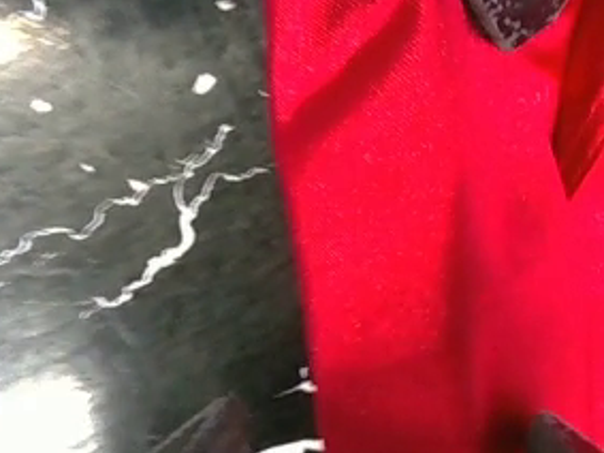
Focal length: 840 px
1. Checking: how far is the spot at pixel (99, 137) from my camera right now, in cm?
Approximately 16.4 centimeters
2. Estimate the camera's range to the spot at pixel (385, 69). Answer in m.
Approximately 0.157 meters
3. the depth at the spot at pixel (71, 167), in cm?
Approximately 16.3 centimeters
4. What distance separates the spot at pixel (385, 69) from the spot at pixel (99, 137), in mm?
Approximately 55 millimeters
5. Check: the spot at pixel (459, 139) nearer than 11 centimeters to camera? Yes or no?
No
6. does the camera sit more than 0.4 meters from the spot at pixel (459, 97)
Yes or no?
No
